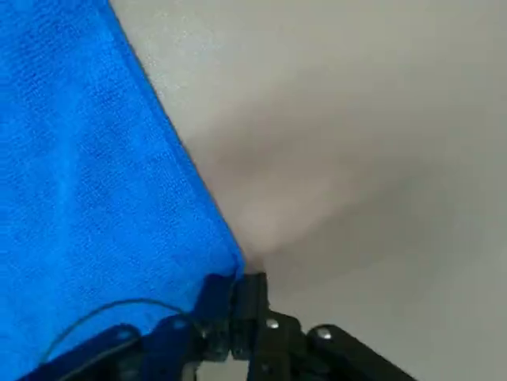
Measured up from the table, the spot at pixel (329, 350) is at 76mm.
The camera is 152mm above the table.
